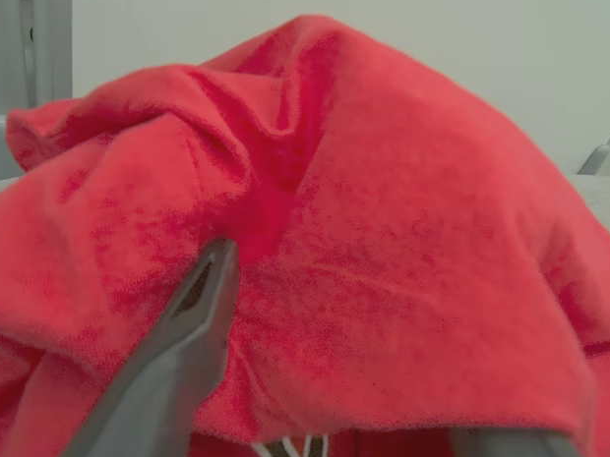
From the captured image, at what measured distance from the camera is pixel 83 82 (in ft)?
1.58

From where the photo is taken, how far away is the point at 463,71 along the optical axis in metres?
0.66

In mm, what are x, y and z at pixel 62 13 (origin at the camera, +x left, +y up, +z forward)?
(224, 199, 433)

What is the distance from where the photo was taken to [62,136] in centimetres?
13.3

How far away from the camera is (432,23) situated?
0.59 m

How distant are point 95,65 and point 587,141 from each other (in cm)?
84.0

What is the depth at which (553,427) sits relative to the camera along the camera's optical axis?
2.57 inches

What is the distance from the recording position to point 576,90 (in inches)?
30.77

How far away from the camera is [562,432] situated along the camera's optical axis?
6.5 centimetres

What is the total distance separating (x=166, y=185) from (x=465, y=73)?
65.2cm

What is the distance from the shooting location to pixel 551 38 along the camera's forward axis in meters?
0.68

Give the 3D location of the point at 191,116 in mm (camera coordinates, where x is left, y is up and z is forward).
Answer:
(25, 24, 104)

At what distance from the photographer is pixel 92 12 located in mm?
442

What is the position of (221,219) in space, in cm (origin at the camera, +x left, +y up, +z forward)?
(1.8, 0.2, 10.4)
